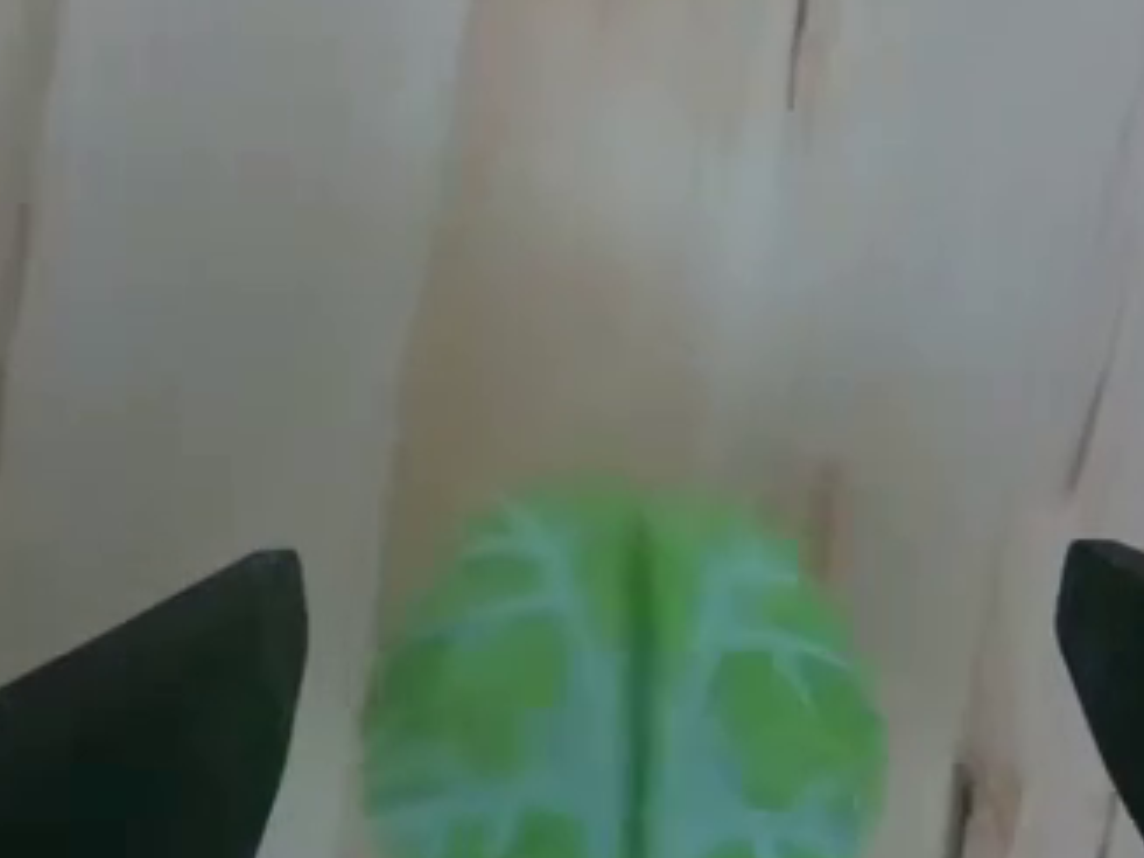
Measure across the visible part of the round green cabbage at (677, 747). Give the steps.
Physical size ≈ 4.9 cm
Opposite edges: (369, 704), (878, 776)
Size in the image = √((878 − 369)² + (776 − 704)²) = 514 px
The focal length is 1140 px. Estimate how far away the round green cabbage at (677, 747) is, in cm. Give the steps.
Distance from the camera = focal length × physical size / size in the image = 1140 × 4.9 / 514 = 10.9 cm
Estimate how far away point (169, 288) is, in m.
0.128
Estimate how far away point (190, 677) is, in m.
0.081
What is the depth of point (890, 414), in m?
0.140
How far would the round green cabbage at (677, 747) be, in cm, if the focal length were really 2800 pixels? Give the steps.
Distance from the camera = focal length × physical size / size in the image = 2800 × 4.9 / 514 = 26.7 cm
